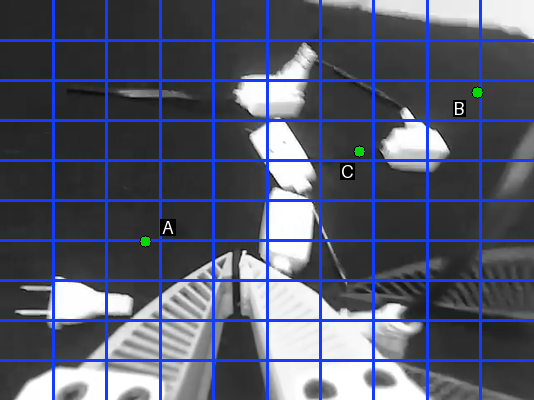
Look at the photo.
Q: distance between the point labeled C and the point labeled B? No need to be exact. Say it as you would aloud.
twenty-three centimetres
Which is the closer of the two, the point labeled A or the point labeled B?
the point labeled A
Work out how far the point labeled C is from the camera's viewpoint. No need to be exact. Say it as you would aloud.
thirty-five centimetres
